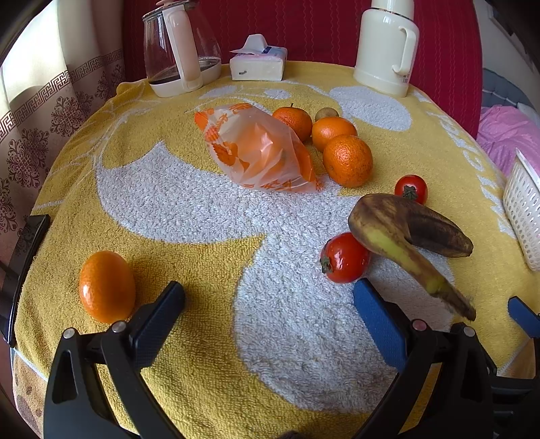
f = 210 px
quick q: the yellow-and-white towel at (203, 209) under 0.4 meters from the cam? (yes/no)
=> Yes
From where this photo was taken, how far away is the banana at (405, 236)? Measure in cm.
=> Its depth is about 6.7 centimeters.
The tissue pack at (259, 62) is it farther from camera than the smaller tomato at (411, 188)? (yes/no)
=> Yes
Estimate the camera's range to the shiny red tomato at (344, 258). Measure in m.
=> Somewhere near 0.097 meters.
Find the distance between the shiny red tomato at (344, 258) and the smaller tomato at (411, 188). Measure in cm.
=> 7.9 centimeters or so.
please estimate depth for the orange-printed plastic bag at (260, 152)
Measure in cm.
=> 10.2 centimeters from the camera.
